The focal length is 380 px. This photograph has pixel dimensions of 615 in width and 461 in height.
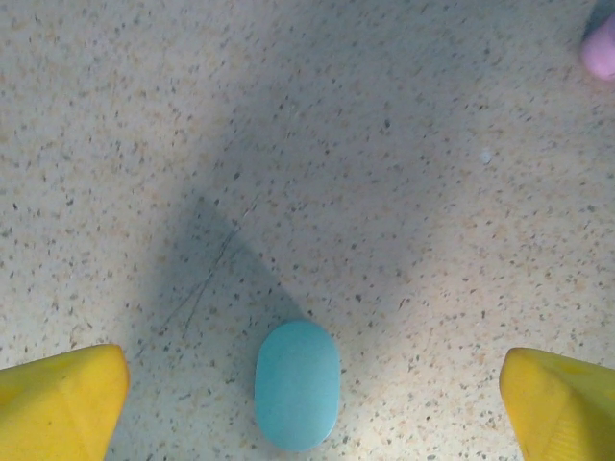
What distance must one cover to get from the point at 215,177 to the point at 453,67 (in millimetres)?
163

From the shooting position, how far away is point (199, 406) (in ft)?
0.637

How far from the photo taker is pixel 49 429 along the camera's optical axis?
68mm

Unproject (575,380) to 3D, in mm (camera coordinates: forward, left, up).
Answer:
(74, -53, -30)

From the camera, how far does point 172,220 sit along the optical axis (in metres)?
0.207

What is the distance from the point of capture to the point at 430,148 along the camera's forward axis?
0.741 ft

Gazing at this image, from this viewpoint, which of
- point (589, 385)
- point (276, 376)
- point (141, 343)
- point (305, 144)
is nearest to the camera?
point (589, 385)

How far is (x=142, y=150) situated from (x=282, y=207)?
0.086 meters

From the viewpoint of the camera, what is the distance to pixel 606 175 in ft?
0.762

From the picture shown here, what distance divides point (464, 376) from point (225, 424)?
0.435 feet

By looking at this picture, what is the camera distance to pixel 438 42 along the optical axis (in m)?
0.237

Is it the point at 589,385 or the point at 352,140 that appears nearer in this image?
the point at 589,385

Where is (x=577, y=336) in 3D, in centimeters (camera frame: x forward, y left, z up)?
(21.5, -15.7, -6.2)

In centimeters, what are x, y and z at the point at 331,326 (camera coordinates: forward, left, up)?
(20.6, -1.3, -5.3)

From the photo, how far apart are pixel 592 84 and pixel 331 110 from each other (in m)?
0.174

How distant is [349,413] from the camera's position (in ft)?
0.654

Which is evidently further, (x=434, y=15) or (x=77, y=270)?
(x=434, y=15)

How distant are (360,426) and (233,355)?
78 mm

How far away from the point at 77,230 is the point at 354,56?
19.1 centimetres

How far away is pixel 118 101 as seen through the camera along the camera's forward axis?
21.5 cm

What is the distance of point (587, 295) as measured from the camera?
220 mm

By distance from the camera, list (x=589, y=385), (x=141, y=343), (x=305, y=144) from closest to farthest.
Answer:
(x=589, y=385) < (x=141, y=343) < (x=305, y=144)

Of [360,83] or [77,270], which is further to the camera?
[360,83]
